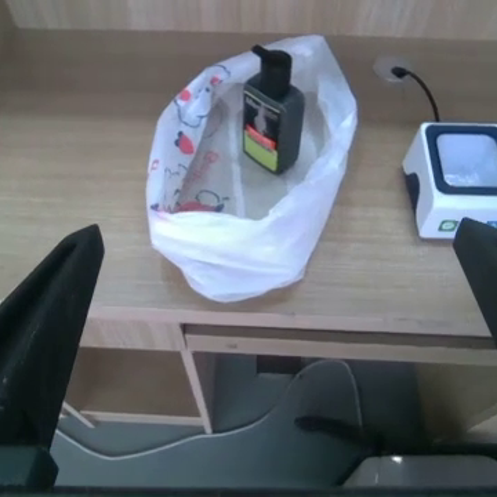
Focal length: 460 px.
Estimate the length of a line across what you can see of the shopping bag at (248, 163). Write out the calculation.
Real span ≈ 19.4 cm
Edge pixels: (153, 139), (338, 186)
Span in the image = √((338 - 153)² + (186 - 139)²) = 191 px
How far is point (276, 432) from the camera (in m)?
1.061
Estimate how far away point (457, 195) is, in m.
0.451
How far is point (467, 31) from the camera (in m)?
0.681
